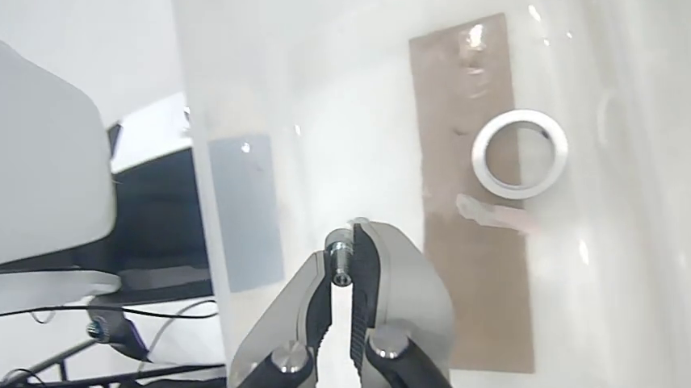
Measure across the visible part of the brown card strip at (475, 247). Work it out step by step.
Actual size ≈ 21.4 cm
Edge pixels: (456, 26), (486, 370)
Size in pixels = √((486 − 456)² + (370 − 26)²) = 345 px
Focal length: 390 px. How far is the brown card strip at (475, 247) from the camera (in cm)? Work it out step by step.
Distance from the camera = focal length × actual size ÷ size in pixels = 390 × 21.4 ÷ 345 = 24.2 cm
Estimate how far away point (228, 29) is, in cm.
23.6
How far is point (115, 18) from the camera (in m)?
1.420
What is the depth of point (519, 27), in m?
0.224
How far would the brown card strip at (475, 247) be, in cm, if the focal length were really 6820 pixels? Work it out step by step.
Distance from the camera = focal length × actual size ÷ size in pixels = 6820 × 21.4 ÷ 345 = 423.0 cm
